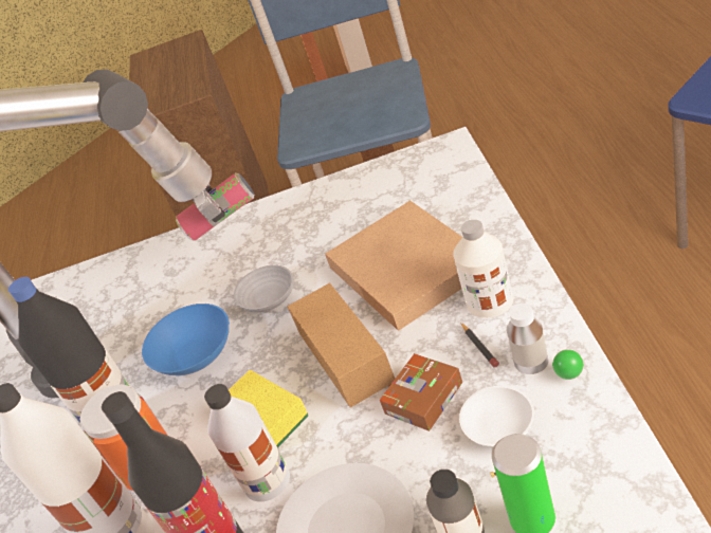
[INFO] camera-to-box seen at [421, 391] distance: 1.16 m.
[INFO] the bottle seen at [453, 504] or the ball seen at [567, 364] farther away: The ball.
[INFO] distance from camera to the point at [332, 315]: 1.27 m.
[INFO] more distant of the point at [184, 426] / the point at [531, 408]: The point at [184, 426].
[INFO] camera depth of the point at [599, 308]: 2.32 m.
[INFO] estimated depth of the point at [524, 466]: 0.91 m.
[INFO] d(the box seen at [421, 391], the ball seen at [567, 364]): 0.19 m.
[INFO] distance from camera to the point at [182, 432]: 1.26 m.
